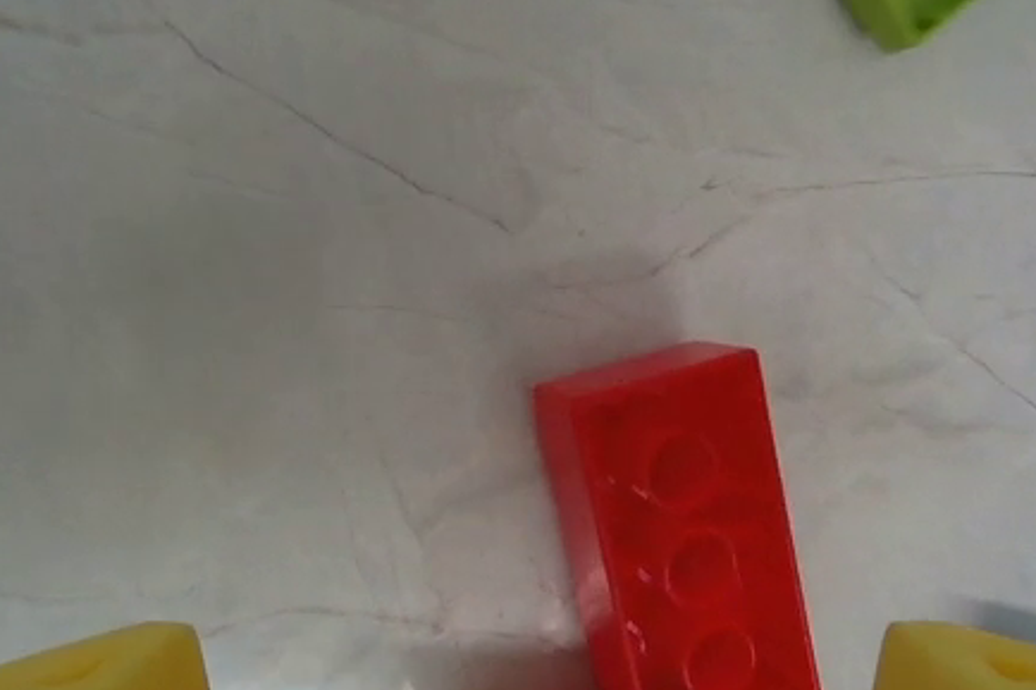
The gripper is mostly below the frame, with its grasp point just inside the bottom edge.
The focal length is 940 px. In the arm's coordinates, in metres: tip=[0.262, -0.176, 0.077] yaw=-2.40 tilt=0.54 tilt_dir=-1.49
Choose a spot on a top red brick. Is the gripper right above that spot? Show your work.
Top red brick: at (679, 555)
Where the gripper would land: (403, 523)
Gap right in the image ≈ 0.038 m
Gap up in the image ≈ -0.003 m
Image right, in the arm's axes = (cos(yaw), sin(yaw)) = (cos(-2.40), sin(-2.40)) = (-0.737, -0.675)
Image up, in the arm's axes = (-sin(yaw), cos(yaw)) = (0.675, -0.737)
Move = gap right · image right + gap up · image up = 0.038 · (-0.737, -0.675) + (-0.003) · (0.675, -0.737) = (-0.030, -0.023) m
Goal = tip + move = (0.262, -0.176) + (-0.030, -0.023) = (0.232, -0.199) m
Length of the move = √((-0.030)² + (-0.023)²) = 0.038 m
Lined up (within 0.02 m)? 0.038 ≥ 0.02, so no
